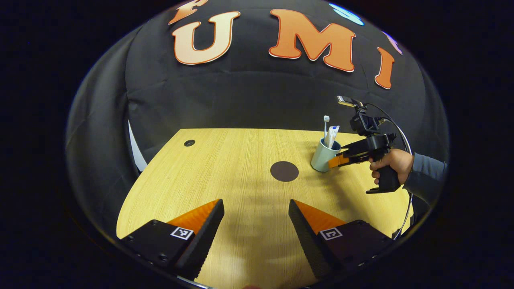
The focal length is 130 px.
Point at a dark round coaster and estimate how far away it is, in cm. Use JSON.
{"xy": [284, 169], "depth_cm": 41.0}
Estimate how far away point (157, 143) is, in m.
0.726
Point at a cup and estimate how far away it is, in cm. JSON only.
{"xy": [325, 153], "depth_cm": 35.6}
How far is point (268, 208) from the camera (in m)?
0.294
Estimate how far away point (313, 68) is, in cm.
39.6
